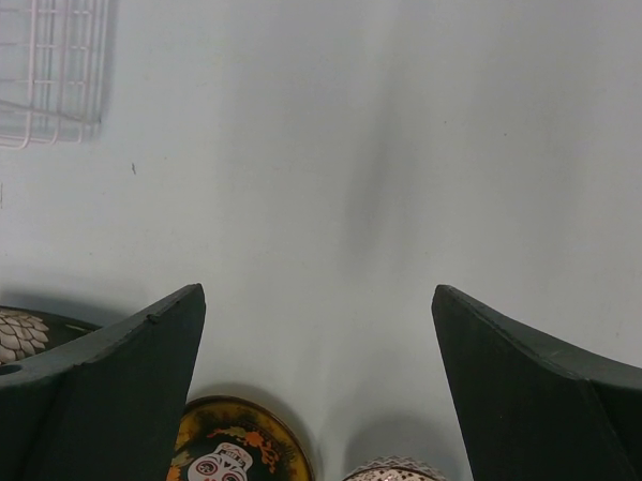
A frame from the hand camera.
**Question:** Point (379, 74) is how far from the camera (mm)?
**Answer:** Approx. 320 mm

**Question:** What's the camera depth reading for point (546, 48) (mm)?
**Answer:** Approx. 291 mm

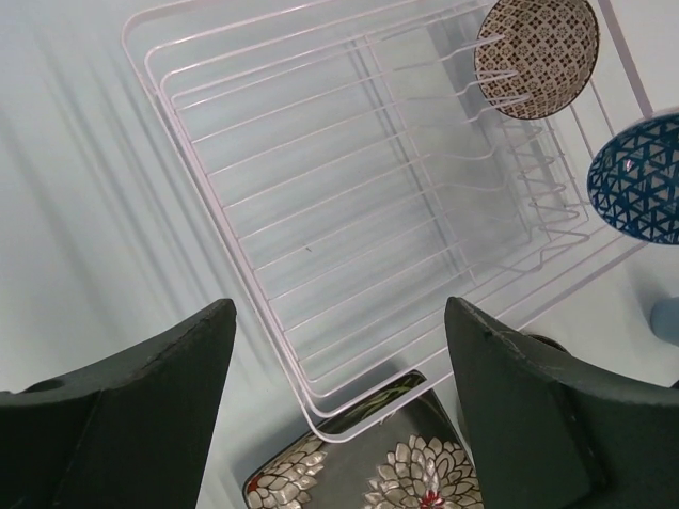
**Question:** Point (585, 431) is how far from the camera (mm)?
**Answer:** Approx. 62 mm

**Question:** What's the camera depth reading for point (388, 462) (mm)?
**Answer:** Approx. 399 mm

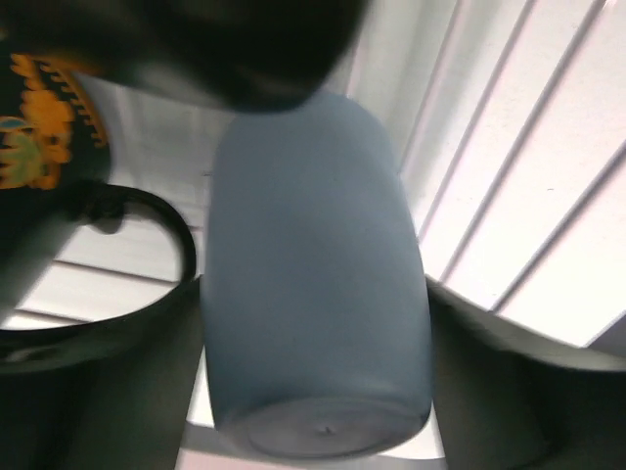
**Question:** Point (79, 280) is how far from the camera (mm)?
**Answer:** Approx. 262 mm

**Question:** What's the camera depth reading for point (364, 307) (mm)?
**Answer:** Approx. 98 mm

